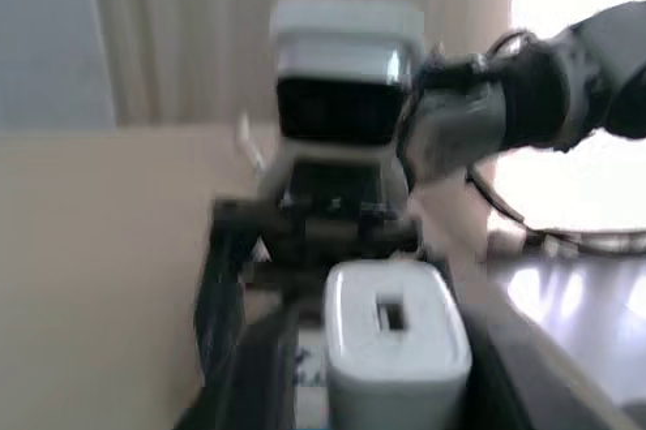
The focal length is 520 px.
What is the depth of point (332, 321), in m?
0.091
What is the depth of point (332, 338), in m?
0.087
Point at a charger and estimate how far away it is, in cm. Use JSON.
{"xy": [397, 362], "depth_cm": 8.0}
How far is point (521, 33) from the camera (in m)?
0.290
